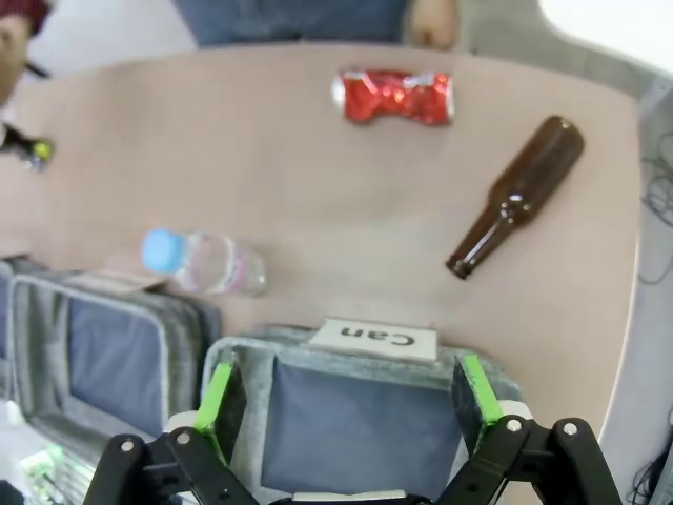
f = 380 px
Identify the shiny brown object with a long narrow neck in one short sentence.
It is a brown glass-like bottle.

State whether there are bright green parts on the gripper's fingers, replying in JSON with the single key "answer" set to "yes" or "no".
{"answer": "yes"}

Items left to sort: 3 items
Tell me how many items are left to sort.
3 items

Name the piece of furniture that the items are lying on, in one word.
Table

State how much farther from the camera the Can basket at [264, 363] is than point [571, 432].
12.2 inches

